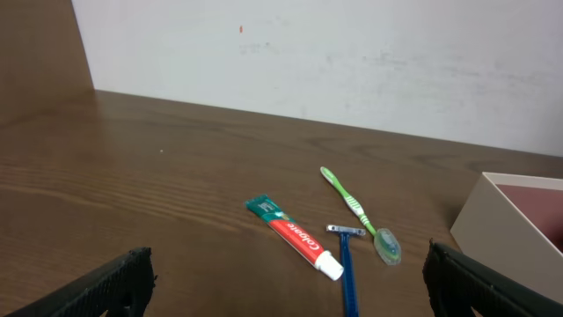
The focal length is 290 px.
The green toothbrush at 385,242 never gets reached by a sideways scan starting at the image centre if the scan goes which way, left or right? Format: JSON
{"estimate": "left"}
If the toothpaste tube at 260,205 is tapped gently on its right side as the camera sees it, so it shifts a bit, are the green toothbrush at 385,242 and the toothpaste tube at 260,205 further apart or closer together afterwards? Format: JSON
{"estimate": "further apart"}
